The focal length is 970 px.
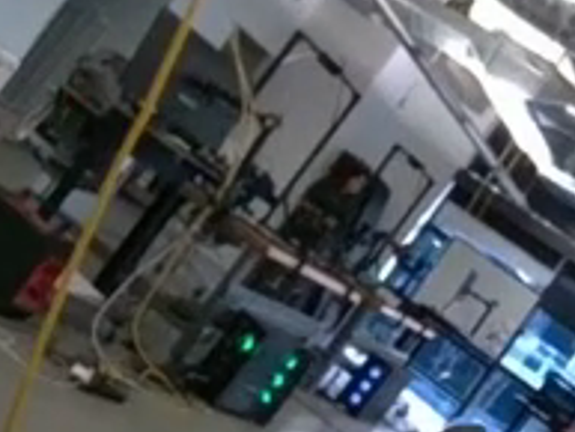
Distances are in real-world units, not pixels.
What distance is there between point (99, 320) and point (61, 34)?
205.3 cm

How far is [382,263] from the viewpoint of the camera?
5320mm

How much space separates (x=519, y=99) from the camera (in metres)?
5.32

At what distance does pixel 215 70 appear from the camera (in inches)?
217.20

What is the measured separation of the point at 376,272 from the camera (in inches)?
209.44

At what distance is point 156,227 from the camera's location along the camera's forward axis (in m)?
5.08

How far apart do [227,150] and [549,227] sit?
67.90 inches

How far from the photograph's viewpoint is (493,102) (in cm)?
539.7

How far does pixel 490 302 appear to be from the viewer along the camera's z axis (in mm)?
5098

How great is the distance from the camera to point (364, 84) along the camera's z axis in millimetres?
5514

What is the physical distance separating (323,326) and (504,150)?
1.39m

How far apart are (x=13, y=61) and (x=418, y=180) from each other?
208.5 cm

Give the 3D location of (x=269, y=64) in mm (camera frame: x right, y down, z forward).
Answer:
(-62, -827, 5640)

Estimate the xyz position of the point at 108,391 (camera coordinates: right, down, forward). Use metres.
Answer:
(-0.713, 0.743, 4.324)

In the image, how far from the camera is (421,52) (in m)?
5.51

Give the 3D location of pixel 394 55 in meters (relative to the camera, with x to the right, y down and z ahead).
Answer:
(0.619, -0.906, 5.603)

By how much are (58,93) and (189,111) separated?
0.72m

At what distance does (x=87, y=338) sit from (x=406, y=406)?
1614 millimetres
